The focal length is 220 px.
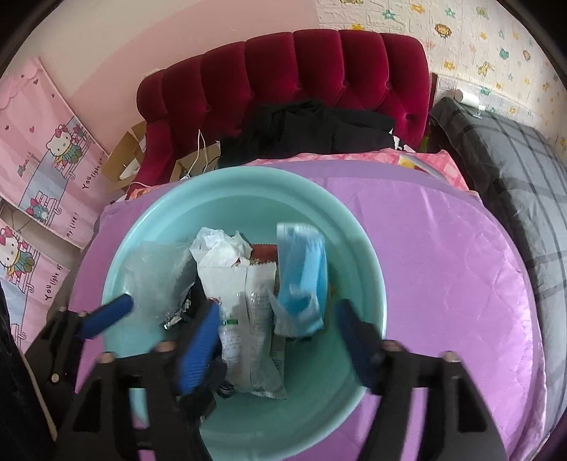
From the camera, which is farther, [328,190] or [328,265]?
[328,190]

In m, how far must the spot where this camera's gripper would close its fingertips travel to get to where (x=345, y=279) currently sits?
0.066

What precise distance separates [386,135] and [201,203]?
2.274 ft

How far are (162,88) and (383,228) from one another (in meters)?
0.981

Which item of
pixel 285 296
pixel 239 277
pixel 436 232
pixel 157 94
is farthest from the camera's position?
pixel 157 94

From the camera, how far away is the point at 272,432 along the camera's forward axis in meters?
0.118

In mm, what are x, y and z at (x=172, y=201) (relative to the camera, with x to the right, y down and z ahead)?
(-119, -49, 219)

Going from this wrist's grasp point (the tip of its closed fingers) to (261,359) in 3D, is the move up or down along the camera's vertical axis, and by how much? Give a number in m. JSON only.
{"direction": "down", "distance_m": 0.063}

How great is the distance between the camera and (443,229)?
224 mm

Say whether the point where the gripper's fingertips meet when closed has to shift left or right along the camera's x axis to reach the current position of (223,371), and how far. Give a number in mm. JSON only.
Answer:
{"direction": "left", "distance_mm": 34}

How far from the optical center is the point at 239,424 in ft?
0.456

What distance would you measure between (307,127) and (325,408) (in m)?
0.679

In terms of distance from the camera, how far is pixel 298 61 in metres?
0.577

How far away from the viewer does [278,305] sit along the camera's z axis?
0.549 ft

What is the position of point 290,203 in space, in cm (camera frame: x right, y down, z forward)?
(1.1, -4.0, 20.3)

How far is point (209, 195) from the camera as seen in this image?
226mm

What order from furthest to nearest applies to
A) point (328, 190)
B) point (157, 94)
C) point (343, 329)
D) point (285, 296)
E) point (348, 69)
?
point (157, 94), point (348, 69), point (328, 190), point (285, 296), point (343, 329)

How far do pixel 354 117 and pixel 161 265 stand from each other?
756 mm

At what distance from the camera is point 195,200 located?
227 mm

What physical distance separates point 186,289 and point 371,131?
2.407 feet

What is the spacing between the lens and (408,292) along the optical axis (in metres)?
0.207

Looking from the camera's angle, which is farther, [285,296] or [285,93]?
[285,93]

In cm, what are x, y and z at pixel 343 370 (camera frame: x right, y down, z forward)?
(4.6, 8.8, 13.2)

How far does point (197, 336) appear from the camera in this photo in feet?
0.282

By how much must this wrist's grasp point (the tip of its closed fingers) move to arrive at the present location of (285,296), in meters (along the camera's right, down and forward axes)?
(0.004, 0.002, 0.032)

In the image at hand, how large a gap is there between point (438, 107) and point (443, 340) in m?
1.104
